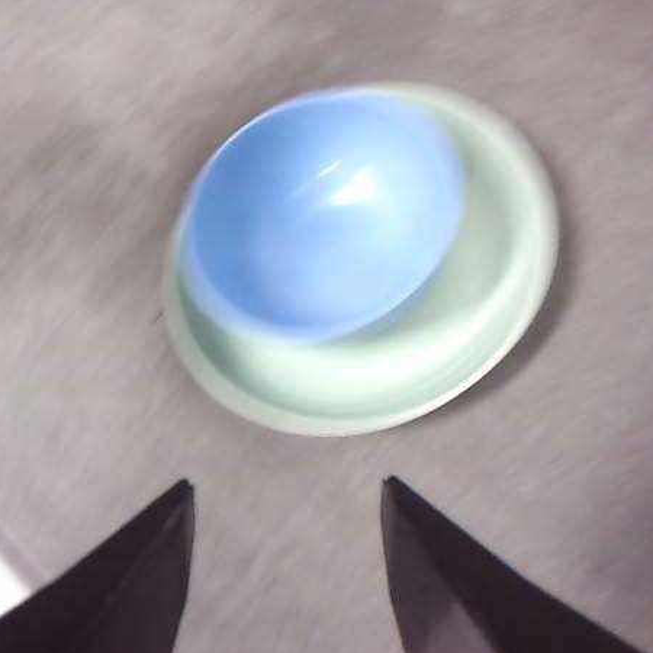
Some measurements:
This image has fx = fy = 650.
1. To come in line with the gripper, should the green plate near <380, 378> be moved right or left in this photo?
left
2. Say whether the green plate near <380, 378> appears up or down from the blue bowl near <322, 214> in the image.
down
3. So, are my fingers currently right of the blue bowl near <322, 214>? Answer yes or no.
no
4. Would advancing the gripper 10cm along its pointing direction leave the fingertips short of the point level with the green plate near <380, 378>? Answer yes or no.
yes
